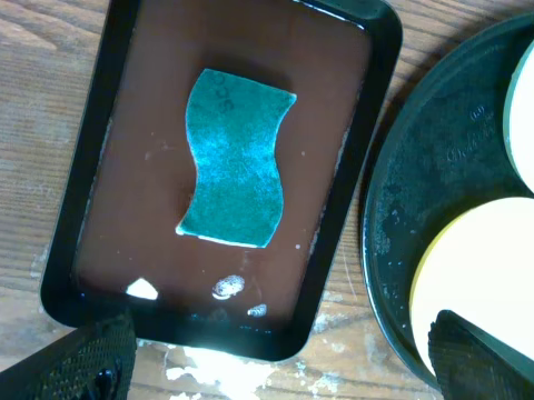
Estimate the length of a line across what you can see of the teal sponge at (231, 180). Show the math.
Actual size ≈ 11.7 cm
Edge pixels: (224, 243), (243, 78)
Size in the image = sqrt((243 - 224)^2 + (243 - 78)^2) = 166 px
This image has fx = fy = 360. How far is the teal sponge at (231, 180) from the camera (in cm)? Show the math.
Distance = focal length * actual size / size in the image = 360 * 11.7 / 166 = 25.4 cm
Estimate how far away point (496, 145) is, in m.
0.313
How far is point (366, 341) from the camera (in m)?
0.329
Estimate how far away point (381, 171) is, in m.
0.291
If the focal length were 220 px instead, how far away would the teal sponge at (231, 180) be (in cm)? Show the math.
Distance = focal length * actual size / size in the image = 220 * 11.7 / 166 = 15.5 cm
